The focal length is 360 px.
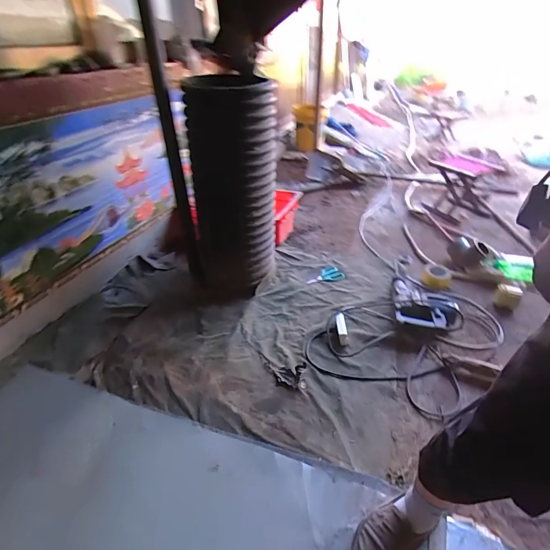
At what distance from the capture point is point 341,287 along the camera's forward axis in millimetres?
1578

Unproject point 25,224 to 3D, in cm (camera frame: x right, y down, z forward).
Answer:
(-80.5, -16.4, 115.1)

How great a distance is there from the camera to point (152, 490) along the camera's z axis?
90.8cm

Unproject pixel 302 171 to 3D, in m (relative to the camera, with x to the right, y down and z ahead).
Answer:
(0.214, -0.821, 2.827)

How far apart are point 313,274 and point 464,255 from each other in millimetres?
675

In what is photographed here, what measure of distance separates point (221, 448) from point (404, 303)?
0.803m

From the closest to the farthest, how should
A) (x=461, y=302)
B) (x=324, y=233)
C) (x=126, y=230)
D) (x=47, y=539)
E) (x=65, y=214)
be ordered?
(x=47, y=539) → (x=65, y=214) → (x=461, y=302) → (x=126, y=230) → (x=324, y=233)

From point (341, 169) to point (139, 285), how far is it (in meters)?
1.629

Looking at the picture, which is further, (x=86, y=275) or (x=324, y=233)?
(x=324, y=233)

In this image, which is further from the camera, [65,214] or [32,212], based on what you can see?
[65,214]

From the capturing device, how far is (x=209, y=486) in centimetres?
90.3

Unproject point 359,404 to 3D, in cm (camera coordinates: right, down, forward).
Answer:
(26.0, 40.0, 110.0)

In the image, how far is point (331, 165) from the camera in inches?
100.13

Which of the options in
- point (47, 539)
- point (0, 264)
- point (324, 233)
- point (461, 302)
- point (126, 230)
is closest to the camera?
point (47, 539)

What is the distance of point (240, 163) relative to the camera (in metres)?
1.308

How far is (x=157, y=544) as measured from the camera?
808 mm

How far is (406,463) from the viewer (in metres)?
0.952

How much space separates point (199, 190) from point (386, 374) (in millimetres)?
1033

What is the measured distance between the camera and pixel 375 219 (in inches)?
80.05

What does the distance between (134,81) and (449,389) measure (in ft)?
5.258

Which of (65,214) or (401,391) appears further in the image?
(65,214)

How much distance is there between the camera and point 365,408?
3.576 feet

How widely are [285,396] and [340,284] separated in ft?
2.103
